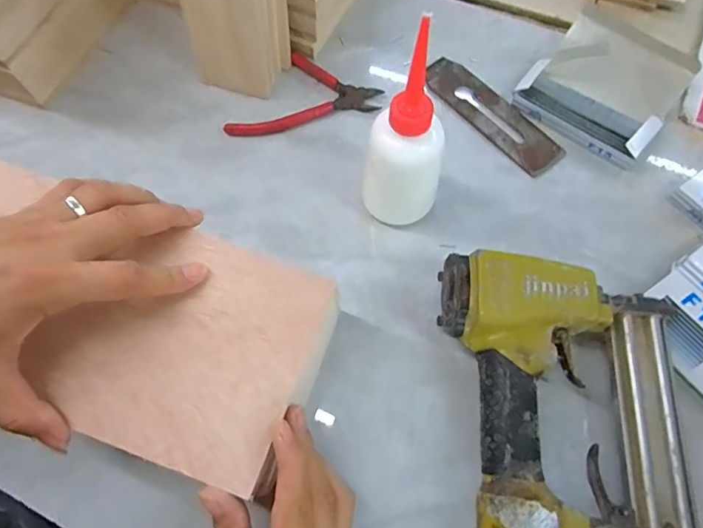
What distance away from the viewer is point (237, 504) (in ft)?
0.837

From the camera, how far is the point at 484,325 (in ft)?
1.023

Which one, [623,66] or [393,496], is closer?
[393,496]

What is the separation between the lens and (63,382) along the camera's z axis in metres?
0.278

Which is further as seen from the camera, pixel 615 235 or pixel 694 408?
pixel 615 235

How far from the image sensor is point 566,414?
0.339m

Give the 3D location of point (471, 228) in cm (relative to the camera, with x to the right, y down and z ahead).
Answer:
(10.4, -3.1, 40.4)

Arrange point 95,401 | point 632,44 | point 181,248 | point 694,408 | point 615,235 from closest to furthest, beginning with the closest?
1. point 95,401
2. point 181,248
3. point 694,408
4. point 615,235
5. point 632,44

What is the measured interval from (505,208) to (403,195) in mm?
107

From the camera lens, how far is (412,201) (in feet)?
1.238

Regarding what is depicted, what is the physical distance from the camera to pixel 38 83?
44.8 centimetres

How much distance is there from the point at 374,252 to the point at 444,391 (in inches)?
5.00

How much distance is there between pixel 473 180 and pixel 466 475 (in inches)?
9.66

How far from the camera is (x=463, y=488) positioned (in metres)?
0.320

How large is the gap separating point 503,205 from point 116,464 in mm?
372

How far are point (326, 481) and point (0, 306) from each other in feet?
0.646

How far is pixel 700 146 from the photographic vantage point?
42.9 centimetres

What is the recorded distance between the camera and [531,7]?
52.0 centimetres

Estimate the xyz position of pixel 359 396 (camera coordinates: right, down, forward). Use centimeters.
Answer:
(0.6, 10.0, 34.9)

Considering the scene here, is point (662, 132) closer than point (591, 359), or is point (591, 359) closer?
point (591, 359)

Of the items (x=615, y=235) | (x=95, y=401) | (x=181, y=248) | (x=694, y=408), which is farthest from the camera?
(x=615, y=235)

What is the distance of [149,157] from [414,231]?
25.9 centimetres

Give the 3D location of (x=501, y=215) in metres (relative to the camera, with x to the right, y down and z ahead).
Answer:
(0.133, -0.043, 0.408)
